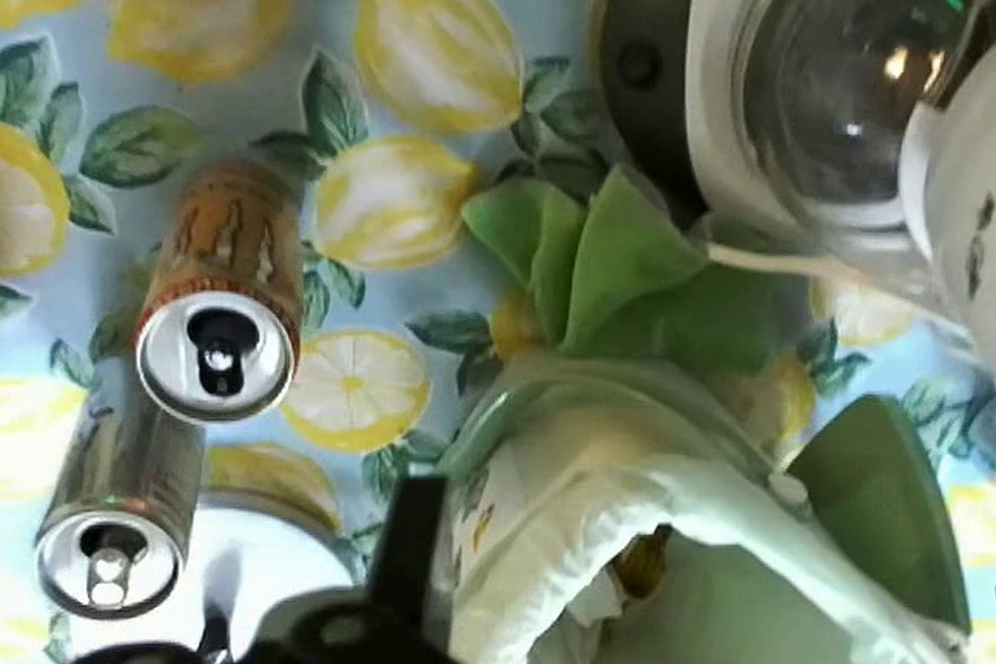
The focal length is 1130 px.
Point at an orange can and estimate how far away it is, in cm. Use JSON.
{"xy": [222, 301], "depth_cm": 39.4}
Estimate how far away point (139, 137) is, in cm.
51.1
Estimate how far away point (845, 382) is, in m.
0.648
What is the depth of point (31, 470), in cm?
58.2
